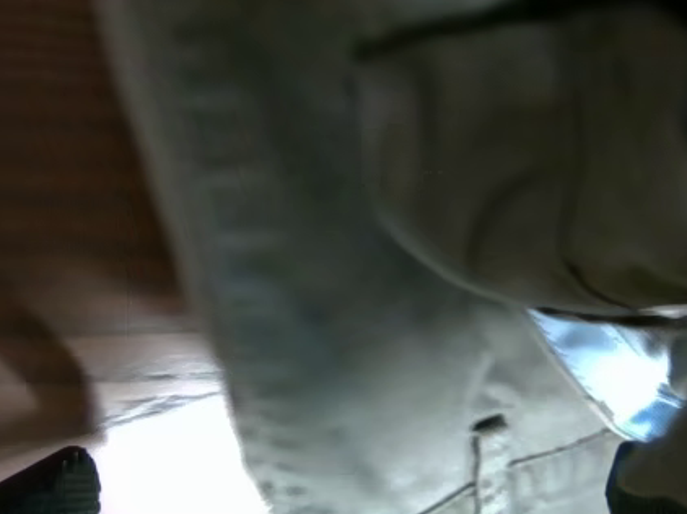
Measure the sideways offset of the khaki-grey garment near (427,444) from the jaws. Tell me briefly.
About 0.022 meters right.
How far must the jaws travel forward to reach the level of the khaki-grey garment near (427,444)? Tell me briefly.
About 0.028 meters, forward only.
